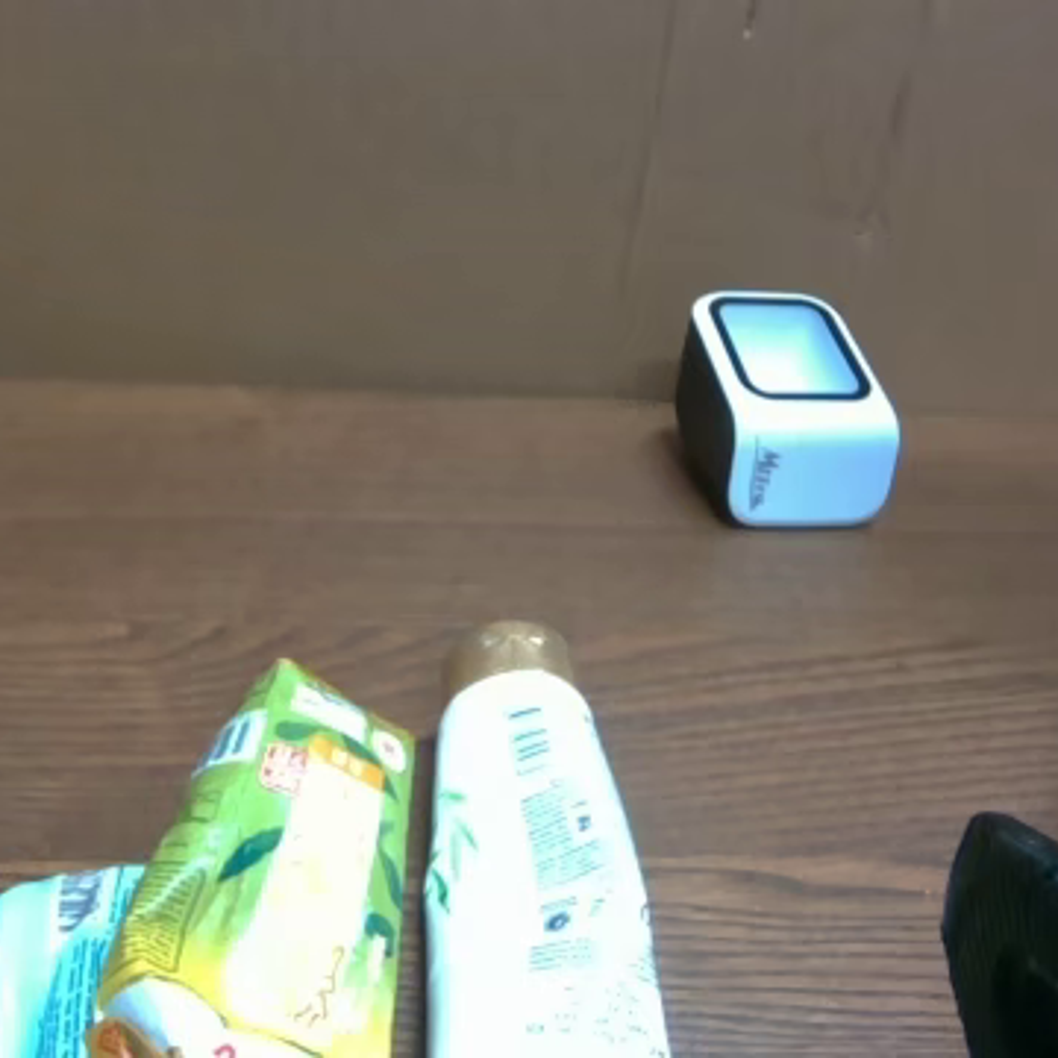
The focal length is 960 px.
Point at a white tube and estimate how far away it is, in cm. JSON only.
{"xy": [539, 950], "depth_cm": 23.4}
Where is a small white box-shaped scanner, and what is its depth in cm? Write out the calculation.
Pixel: (783, 407)
Edge pixels: (677, 408), (891, 408)
Span in the image = 891 - 677 = 214 px
True span ≈ 11.0 cm
Depth = focal length * true span / span in the image = 960 * 11.0 / 214 = 49.3 cm
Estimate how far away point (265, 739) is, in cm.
26.7
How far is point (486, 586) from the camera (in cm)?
43.7
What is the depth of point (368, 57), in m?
0.536
